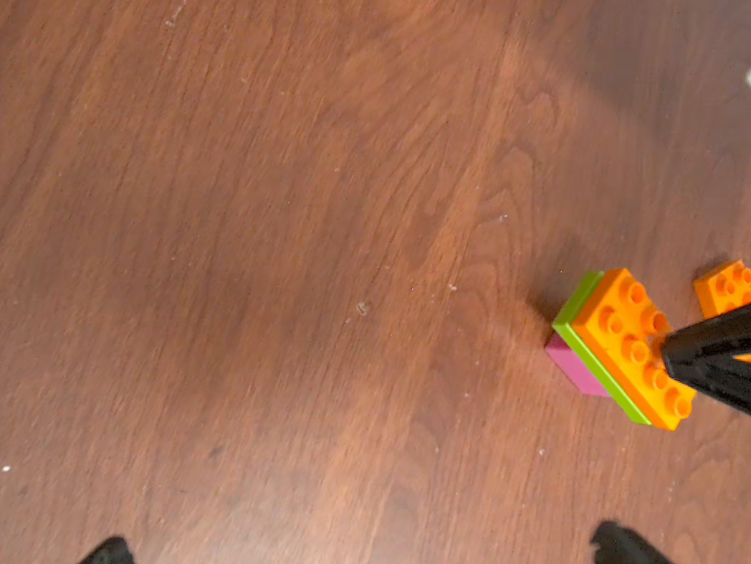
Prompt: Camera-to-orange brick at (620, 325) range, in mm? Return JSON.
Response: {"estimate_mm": 208}

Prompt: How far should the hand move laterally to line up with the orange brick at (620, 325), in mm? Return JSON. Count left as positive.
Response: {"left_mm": -107}

